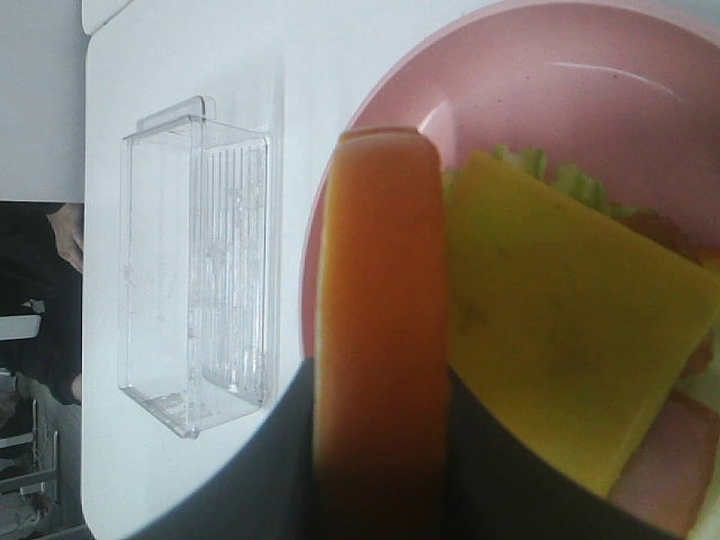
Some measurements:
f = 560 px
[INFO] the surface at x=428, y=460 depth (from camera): 7.8cm
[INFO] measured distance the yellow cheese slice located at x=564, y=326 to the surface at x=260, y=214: 23.4cm
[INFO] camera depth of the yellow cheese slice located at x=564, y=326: 15.7cm
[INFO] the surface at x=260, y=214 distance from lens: 35.3cm
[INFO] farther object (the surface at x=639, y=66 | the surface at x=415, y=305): the surface at x=639, y=66
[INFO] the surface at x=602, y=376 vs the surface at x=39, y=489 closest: the surface at x=602, y=376
